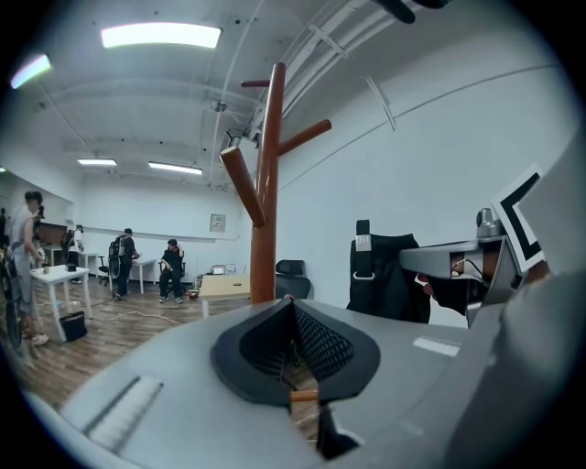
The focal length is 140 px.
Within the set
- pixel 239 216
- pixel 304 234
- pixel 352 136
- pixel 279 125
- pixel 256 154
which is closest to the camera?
pixel 279 125

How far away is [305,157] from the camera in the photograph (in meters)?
1.608

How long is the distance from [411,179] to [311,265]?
42.36 inches

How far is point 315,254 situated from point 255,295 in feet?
3.889

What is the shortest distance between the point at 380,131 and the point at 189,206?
463.2 cm

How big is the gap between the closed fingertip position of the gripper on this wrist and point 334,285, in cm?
107.9

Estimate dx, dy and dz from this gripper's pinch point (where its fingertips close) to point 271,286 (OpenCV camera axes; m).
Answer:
(-0.035, 0.012, 0.052)

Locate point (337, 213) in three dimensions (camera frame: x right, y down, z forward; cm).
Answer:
(36.9, -15.9, 112.6)

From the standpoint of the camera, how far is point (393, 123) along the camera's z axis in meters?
0.684

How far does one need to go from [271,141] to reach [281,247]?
5.692 feet

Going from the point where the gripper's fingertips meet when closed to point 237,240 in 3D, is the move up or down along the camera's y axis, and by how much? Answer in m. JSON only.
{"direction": "down", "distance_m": 0.201}

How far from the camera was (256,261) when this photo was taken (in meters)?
0.160

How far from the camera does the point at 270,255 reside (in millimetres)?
165

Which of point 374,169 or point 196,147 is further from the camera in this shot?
point 196,147

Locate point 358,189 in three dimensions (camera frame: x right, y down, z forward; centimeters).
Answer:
(49.4, -33.2, 96.8)

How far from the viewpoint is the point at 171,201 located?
125.25 inches

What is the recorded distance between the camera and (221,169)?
10.778ft

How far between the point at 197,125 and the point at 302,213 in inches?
105.40

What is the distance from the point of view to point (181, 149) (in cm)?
238.4

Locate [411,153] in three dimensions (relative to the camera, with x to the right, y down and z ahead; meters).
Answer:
(0.727, -0.490, 0.625)

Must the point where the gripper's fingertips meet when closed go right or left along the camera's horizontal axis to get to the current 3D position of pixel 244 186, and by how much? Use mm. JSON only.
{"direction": "left", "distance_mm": 52}

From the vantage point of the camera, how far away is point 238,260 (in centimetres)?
396.2

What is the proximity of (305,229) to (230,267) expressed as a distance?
342.9cm

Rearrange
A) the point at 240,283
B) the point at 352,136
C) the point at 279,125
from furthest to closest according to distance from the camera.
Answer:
the point at 240,283, the point at 352,136, the point at 279,125

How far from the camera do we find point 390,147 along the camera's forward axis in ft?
2.432

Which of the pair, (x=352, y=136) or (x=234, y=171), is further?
(x=352, y=136)

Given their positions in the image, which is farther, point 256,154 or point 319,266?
point 256,154
